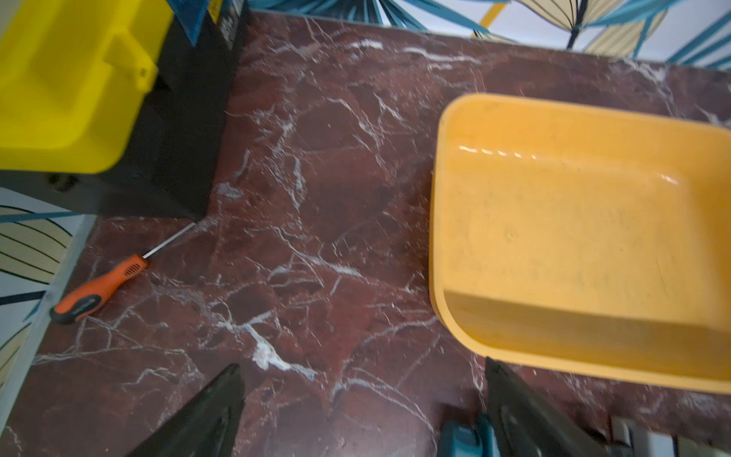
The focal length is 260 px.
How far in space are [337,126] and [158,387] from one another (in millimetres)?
331

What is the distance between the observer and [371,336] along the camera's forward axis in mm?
267

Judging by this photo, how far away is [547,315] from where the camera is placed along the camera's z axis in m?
0.28

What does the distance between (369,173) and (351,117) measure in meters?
0.08

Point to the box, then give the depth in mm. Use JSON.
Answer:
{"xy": [574, 236], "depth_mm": 305}

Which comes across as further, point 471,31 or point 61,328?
point 471,31

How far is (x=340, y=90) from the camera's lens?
1.188 ft

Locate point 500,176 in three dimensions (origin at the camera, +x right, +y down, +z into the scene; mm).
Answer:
(172, -60, 325)

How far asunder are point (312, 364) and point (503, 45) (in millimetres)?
504

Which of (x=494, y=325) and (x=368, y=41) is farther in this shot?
(x=368, y=41)

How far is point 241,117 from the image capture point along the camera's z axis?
342 mm

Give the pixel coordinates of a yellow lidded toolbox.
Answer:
(60, 79)

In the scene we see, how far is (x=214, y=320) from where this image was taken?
0.874 ft

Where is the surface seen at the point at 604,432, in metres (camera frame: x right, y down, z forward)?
(0.236, 0.189, 0.251)

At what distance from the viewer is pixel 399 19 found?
42.0 centimetres

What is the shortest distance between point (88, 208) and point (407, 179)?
1.135 ft

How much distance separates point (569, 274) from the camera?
0.29m

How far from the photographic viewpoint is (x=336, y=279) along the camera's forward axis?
11.14 inches

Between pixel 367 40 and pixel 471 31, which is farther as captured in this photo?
pixel 471 31
